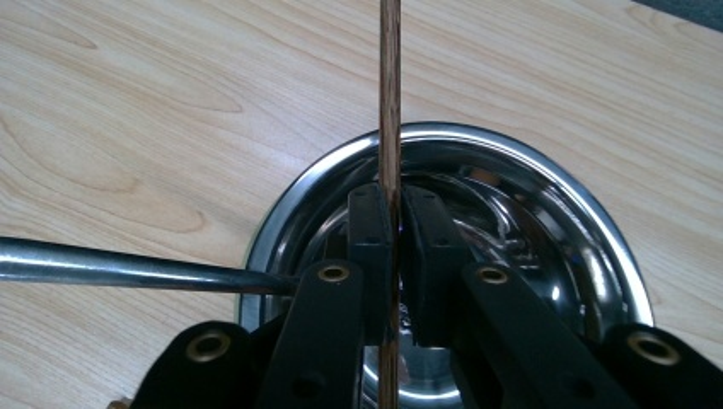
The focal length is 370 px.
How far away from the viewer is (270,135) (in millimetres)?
199

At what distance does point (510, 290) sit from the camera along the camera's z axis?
0.219 ft

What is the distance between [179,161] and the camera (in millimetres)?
194

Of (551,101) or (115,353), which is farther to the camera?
(551,101)

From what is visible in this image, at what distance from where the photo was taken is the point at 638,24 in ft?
0.743

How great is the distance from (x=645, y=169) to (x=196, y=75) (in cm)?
25.2

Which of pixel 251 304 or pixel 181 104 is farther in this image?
pixel 181 104

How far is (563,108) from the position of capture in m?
0.208

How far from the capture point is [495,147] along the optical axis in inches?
5.63

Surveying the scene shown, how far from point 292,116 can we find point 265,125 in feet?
0.051

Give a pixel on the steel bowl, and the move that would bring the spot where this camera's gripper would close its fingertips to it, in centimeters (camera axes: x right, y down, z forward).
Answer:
[548,212], offset (6.4, -0.3, 3.1)

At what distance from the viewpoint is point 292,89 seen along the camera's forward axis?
208 millimetres

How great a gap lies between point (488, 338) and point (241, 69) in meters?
0.203

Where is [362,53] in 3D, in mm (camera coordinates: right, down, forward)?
(1, -88, 217)

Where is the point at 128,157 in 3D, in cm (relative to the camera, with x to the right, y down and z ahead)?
(-12.3, -2.5, 19.5)

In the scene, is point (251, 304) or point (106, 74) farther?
point (106, 74)

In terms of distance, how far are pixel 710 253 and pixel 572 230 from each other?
0.105m

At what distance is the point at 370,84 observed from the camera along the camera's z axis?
21.0 centimetres
